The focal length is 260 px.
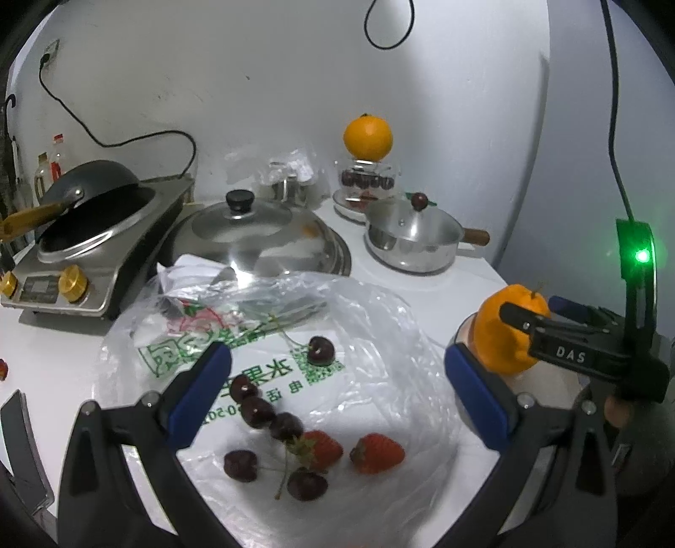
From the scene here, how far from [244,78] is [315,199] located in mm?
342

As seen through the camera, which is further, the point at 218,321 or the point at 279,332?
the point at 279,332

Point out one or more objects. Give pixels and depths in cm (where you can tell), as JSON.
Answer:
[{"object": "clear plastic bag", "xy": [380, 329]}, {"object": "black wok", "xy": [93, 198]}, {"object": "large steel lid", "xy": [253, 236], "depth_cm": 32.1}]

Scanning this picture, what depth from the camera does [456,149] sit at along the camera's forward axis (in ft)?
1.958

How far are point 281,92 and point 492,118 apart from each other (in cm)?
57.7

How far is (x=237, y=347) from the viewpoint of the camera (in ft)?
0.834

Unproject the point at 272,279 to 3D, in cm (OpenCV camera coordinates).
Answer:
(-6.0, 0.6, 23.9)

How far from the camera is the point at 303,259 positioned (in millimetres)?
338

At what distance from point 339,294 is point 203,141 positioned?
0.524 metres

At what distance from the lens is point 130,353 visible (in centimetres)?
14.2

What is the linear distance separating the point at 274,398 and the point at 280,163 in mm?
416

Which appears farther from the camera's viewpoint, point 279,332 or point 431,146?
point 431,146

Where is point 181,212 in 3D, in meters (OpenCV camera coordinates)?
(-0.362, -0.143, 0.516)

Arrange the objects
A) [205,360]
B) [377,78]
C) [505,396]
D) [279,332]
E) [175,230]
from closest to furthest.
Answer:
[505,396] → [205,360] → [279,332] → [175,230] → [377,78]

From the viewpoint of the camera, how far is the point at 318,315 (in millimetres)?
290

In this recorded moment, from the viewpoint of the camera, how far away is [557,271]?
40.2 cm

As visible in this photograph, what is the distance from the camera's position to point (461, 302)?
34.6 cm

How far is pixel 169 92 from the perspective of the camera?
39.9 cm
